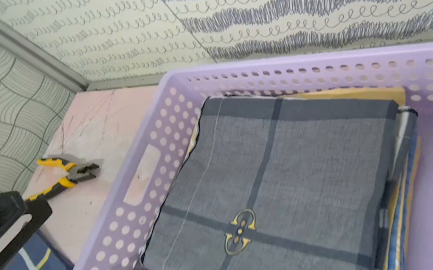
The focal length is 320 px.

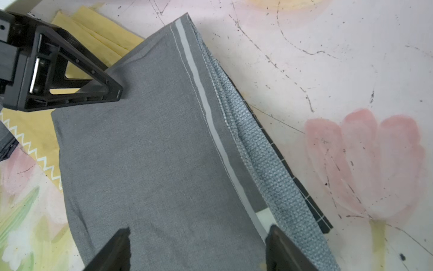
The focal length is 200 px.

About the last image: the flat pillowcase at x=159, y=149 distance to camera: 0.205 m
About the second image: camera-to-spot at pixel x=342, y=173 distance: 0.219 m
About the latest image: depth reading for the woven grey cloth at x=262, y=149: 0.194 m
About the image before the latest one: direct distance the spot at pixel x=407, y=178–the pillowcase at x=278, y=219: 0.114 m
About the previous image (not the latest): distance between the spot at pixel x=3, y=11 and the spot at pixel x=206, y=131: 0.481 m
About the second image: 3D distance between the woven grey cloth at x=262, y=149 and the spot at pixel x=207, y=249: 0.100 m
